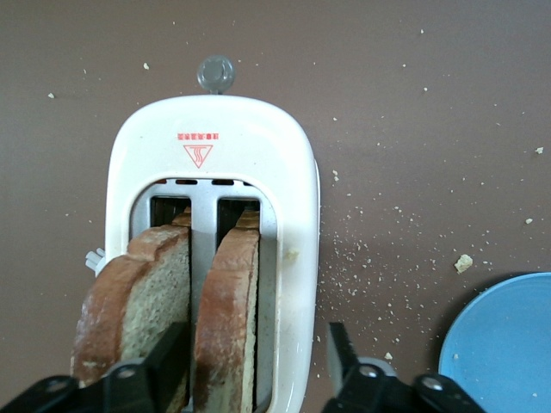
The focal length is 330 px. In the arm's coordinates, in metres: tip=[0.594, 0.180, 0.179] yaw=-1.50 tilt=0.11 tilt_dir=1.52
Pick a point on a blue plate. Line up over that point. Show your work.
Blue plate: pixel (496, 348)
Going straight down, the gripper lands at: (257, 336)
Offset right in the image ~ 0.206 m
Offset up in the image ~ -0.093 m
Image right, in the arm's axes = (cos(yaw), sin(yaw)) = (cos(-1.50), sin(-1.50)) = (0.071, -0.997)
Image up, in the arm's axes = (-sin(yaw), cos(yaw)) = (0.997, 0.071)
Move = offset right * image right + offset up * image up = 0.206 * (0.071, -0.997) + (-0.093) * (0.997, 0.071) = (-0.078, -0.212) m
Target = tip + move = (0.594, 0.180) + (-0.078, -0.212) = (0.516, -0.032) m
Distance to move = sqrt((-0.078)**2 + (-0.212)**2) = 0.226 m
Lined up before moving (within 0.02 m)? 0.226 >= 0.02, so no
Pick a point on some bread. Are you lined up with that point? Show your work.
Bread: pixel (139, 296)
Going straight down, the gripper lands at: (257, 336)
Offset right in the image ~ -0.046 m
Offset up in the image ~ 0.027 m
Image right, in the arm's axes = (cos(yaw), sin(yaw)) = (cos(-1.50), sin(-1.50)) = (0.071, -0.997)
Image up, in the arm's axes = (-sin(yaw), cos(yaw)) = (0.997, 0.071)
Move = offset right * image right + offset up * image up = -0.046 * (0.071, -0.997) + 0.027 * (0.997, 0.071) = (0.024, 0.048) m
Target = tip + move = (0.594, 0.180) + (0.024, 0.048) = (0.618, 0.228) m
Distance to move = sqrt(0.024**2 + 0.048**2) = 0.054 m
Lined up (within 0.02 m)? 0.054 >= 0.02, so no
